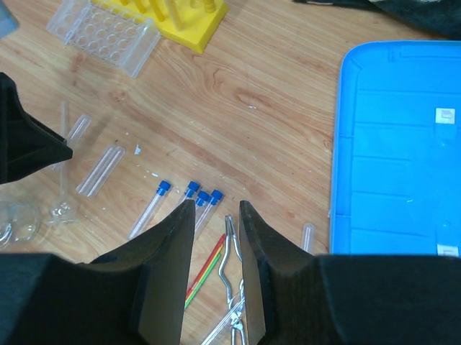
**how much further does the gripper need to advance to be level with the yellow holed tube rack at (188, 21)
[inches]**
12.5 inches forward.

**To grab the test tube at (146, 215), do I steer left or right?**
Left, I think.

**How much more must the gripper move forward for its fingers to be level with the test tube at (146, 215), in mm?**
102 millimetres.

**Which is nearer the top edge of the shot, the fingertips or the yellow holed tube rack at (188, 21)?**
The yellow holed tube rack at (188, 21) is nearer the top of the shot than the fingertips.

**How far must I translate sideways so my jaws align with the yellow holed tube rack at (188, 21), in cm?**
Roughly 4.8 centimetres left for the yellow holed tube rack at (188, 21).

